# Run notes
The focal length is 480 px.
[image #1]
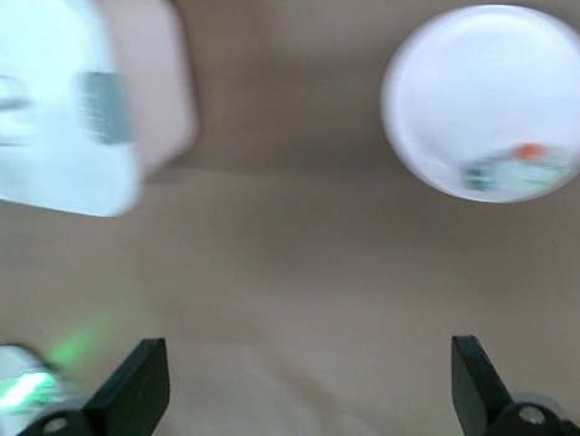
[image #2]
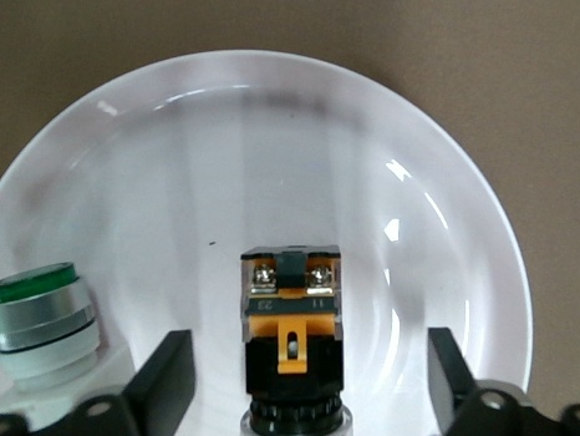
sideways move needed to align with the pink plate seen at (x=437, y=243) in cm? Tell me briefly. Should be 4.3 centimeters to the right.
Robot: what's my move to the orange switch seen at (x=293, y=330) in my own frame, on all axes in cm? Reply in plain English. 0.3 centimeters to the left, 1.8 centimeters up and 2.7 centimeters back to reach the orange switch seen at (x=293, y=330).
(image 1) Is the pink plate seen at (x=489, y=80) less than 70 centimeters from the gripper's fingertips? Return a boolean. true
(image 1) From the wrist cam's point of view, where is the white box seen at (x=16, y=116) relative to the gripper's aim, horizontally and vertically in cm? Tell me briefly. Approximately 30.2 centimeters to the left and 7.5 centimeters up.
